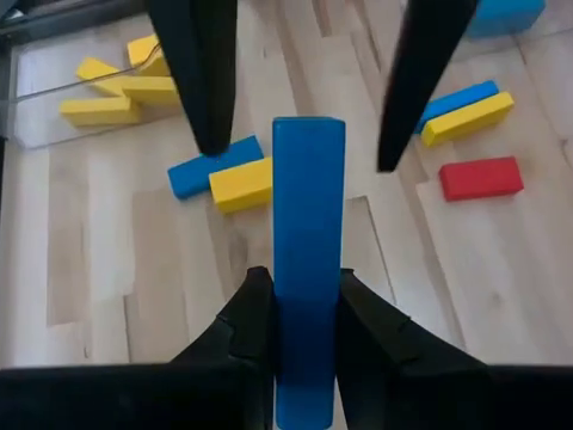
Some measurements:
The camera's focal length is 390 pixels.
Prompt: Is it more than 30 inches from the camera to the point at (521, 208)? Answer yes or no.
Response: no

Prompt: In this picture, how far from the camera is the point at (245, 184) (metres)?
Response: The camera is 0.334 metres from the point at (245, 184).

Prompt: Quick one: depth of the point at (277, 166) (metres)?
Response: Estimated at 0.081 metres.

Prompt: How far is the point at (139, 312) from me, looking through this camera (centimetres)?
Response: 33.5 centimetres or so.

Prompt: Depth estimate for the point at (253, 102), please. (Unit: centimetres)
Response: The point at (253, 102) sits about 39.5 centimetres away.

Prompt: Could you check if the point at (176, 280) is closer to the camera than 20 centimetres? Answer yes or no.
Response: no

